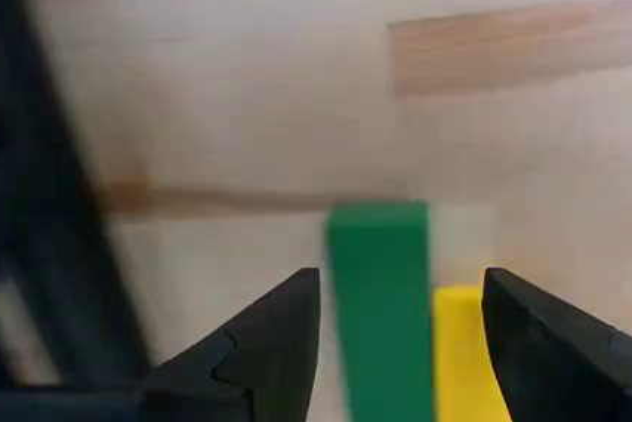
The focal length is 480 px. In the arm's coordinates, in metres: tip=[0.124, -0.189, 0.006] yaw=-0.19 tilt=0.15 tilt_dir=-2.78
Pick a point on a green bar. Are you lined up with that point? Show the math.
Green bar: at (382, 325)
Where the gripper would land: (410, 253)
Offset right in the image ≈ -0.006 m
Offset up in the image ≈ -0.025 m
Image right, in the arm's axes = (cos(yaw), sin(yaw)) = (cos(-0.19), sin(-0.19)) = (0.982, -0.189)
Image up, in the arm's axes = (-sin(yaw), cos(yaw)) = (0.189, 0.982)
Move = offset right · image right + offset up · image up = -0.006 · (0.982, -0.189) + (-0.025) · (0.189, 0.982) = (-0.011, -0.023) m
Target = tip + move = (0.124, -0.189) + (-0.011, -0.023) = (0.113, -0.212) m
Distance to move = √((-0.011)² + (-0.023)²) = 0.025 m
Lined up (within 0.02 m)? 0.025 ≥ 0.02, so no
